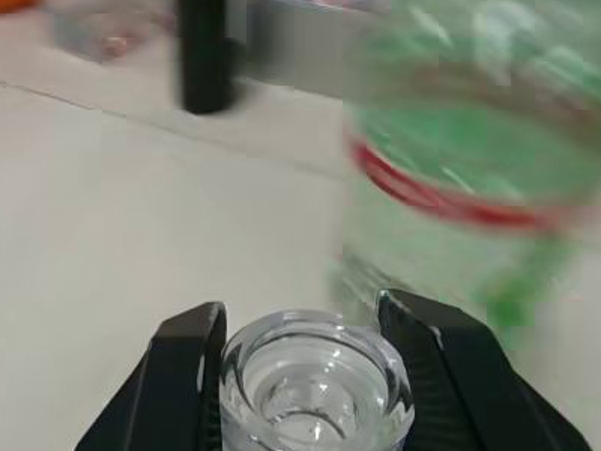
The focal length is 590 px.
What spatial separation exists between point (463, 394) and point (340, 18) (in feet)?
0.979

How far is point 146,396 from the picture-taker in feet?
0.216

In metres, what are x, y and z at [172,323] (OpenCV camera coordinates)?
(-0.019, 0.014, 0.084)

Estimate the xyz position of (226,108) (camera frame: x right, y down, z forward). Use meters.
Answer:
(-0.045, -0.069, 0.357)

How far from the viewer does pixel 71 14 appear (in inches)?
14.96

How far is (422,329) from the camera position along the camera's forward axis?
81 millimetres

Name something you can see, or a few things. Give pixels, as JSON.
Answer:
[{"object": "small clear glass stopper", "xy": [316, 412]}]

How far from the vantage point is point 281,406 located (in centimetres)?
9.0

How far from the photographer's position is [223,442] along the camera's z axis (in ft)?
0.265

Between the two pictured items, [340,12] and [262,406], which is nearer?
[262,406]

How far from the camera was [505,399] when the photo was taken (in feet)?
0.218

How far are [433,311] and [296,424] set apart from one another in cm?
2.7

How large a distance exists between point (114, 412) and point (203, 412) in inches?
0.41

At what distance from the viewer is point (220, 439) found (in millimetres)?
79

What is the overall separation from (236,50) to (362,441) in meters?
0.293

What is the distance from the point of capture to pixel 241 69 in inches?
14.67
